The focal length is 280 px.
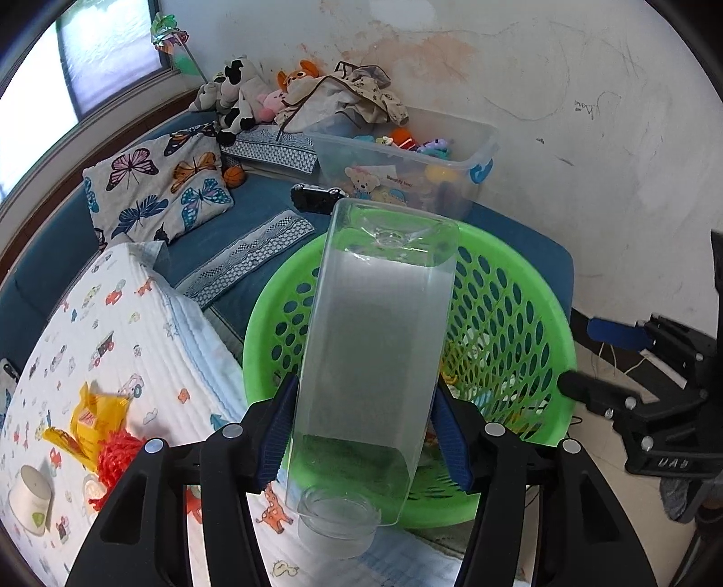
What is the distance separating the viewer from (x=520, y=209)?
2.250ft

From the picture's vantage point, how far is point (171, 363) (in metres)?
0.201

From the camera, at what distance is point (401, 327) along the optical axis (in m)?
0.095

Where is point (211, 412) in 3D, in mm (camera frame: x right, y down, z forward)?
(-111, 78, 176)

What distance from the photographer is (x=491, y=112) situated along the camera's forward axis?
0.533m

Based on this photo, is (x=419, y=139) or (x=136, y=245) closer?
(x=136, y=245)

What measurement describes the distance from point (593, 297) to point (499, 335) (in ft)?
2.398

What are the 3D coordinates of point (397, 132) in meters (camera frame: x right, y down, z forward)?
(0.110, -0.511, 0.692)

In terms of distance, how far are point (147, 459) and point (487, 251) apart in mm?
291

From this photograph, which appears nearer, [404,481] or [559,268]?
[404,481]

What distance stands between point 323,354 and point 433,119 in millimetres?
808

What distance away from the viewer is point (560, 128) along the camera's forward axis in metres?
0.441

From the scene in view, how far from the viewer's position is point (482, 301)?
29.2cm

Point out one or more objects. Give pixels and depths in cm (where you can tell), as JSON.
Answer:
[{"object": "clear bottle", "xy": [375, 361]}, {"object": "green basket", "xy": [511, 316], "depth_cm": 25.8}]

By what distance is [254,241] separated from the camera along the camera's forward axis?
734mm

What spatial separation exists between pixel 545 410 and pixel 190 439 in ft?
0.899

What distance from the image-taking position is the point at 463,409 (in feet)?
0.289
